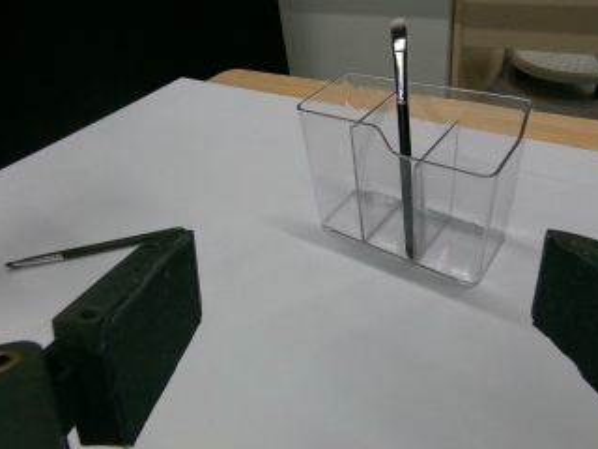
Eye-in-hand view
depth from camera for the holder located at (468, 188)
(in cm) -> 21 centimeters
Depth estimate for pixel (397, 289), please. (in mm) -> 261 millimeters
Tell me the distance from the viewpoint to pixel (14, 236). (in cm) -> 39 centimeters
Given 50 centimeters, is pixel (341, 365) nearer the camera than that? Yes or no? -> Yes
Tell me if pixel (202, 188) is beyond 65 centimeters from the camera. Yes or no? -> No
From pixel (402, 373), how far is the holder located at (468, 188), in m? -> 0.11 meters
